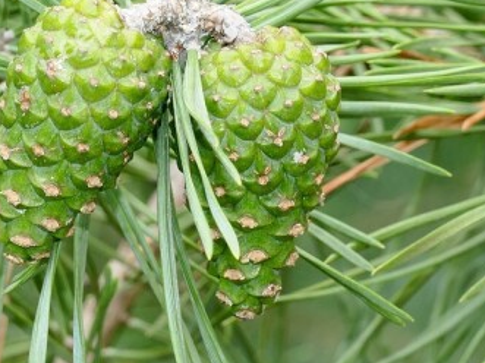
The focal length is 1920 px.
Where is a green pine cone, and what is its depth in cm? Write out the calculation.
Pixel: (268, 154)
Edge pixels: (254, 315), (280, 28)
Apparent span = sqrt((280 - 254)^2 + (315 - 28)^2) = 288 px
Physical span ≈ 4.1 cm
Depth = focal length * physical span / apparent span = 1920 * 4.1 / 288 = 27.3 cm
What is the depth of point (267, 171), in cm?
27.2
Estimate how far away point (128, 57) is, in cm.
26.9
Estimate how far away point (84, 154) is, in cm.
27.0
